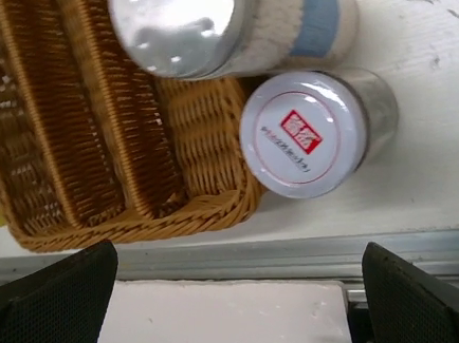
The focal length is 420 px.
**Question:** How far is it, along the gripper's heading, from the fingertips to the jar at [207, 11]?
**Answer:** 0.060 m.

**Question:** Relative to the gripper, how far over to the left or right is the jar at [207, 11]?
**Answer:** Left 0.011 m.

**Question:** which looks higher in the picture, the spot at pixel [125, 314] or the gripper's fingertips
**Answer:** The gripper's fingertips.

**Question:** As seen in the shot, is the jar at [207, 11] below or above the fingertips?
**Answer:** Above.

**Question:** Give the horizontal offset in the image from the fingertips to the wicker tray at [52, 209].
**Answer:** Left 0.207 m.

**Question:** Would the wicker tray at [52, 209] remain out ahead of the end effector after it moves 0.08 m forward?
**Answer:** Yes.

